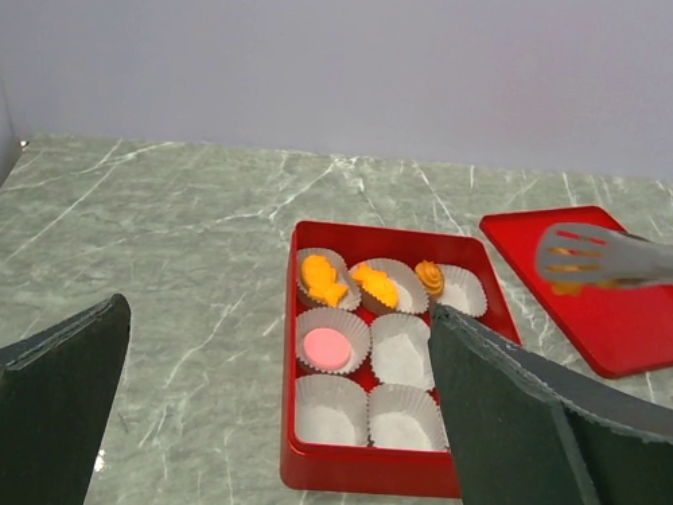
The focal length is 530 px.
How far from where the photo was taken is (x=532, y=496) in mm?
87

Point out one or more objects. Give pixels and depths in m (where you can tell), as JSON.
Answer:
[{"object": "orange cookie", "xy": [564, 286]}, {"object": "pink cookie", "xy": [327, 345], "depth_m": 0.491}]

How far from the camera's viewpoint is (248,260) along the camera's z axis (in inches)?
22.40

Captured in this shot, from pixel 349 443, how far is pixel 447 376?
312mm

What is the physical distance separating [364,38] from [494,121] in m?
0.23

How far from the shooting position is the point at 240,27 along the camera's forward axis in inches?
25.17

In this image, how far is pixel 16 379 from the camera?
0.09m

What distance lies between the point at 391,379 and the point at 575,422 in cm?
41.6

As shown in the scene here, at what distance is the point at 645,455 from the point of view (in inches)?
2.37

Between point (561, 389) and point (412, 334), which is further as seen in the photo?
point (412, 334)

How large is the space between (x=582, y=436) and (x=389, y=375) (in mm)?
420

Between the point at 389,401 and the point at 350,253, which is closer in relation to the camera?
the point at 389,401

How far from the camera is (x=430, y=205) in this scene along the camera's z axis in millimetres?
707

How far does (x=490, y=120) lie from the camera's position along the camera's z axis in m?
0.77

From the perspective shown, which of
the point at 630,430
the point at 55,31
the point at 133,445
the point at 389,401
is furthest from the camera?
the point at 55,31

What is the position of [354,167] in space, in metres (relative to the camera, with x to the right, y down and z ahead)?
(0.025, -0.119, 0.745)

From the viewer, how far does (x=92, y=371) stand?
0.394 feet

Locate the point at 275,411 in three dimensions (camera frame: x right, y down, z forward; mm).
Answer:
(-52, 133, 440)
